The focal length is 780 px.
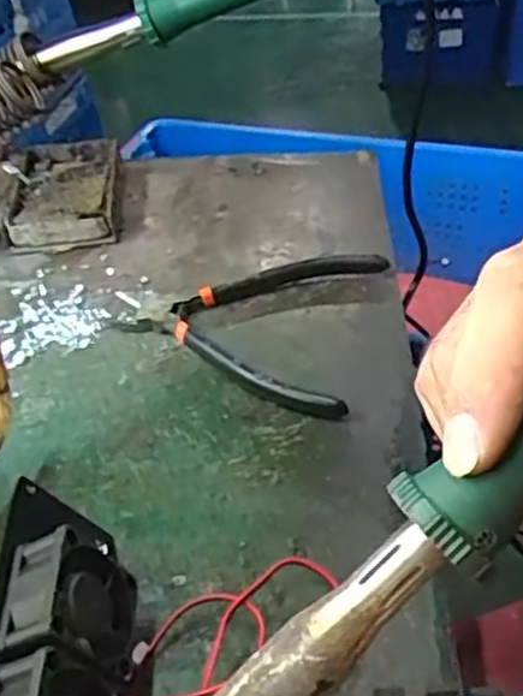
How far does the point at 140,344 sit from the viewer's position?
1.405ft

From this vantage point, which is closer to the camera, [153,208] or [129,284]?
[129,284]

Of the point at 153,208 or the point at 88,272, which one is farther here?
the point at 153,208

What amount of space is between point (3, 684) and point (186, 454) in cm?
14.6

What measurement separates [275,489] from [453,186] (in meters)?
0.779

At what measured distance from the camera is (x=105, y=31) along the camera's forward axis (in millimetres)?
499

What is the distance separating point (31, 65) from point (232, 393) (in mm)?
262

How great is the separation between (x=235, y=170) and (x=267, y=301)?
0.488 feet

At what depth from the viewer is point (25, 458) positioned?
14.38 inches

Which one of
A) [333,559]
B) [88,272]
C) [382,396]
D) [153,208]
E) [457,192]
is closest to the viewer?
[333,559]

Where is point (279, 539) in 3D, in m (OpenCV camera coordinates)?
(0.007, 0.078, 0.316)

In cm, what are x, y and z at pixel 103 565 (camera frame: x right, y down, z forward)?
(-5.4, 7.5, 27.0)

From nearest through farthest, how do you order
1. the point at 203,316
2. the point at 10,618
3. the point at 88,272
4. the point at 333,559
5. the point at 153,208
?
the point at 10,618 → the point at 333,559 → the point at 203,316 → the point at 88,272 → the point at 153,208

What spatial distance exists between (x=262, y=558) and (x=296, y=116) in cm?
251.7

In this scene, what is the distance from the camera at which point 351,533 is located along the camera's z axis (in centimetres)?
31.3

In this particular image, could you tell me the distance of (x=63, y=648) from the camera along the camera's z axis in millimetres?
228

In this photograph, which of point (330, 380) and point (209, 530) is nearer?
point (209, 530)

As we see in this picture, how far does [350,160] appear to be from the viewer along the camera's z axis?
1.921 feet

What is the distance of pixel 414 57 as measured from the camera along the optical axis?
9.046ft

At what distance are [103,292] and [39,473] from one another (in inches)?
5.55

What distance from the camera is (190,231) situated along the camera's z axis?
0.513 meters

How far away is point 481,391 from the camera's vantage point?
177mm

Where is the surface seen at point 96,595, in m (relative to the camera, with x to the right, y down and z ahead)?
(-0.055, 0.082, 0.260)
